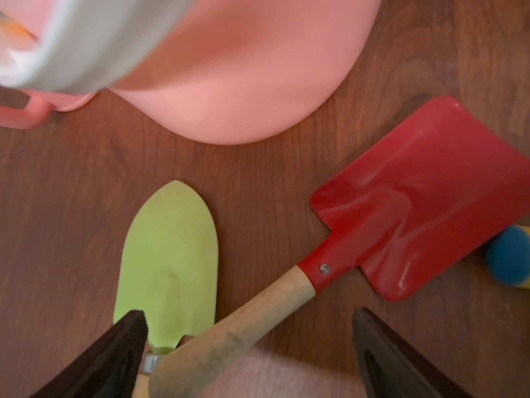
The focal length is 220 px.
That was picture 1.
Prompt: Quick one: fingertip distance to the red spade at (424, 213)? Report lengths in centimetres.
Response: 10.0

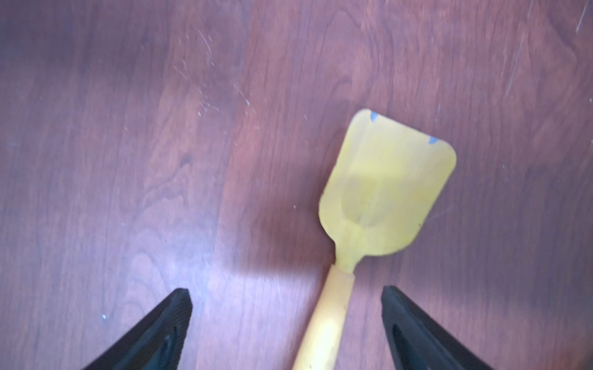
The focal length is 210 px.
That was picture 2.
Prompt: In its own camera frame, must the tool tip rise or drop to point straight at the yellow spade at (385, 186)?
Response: up

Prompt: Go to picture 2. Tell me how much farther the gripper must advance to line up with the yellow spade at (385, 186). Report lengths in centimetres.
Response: 6.6

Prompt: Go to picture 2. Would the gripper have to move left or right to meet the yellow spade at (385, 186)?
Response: right

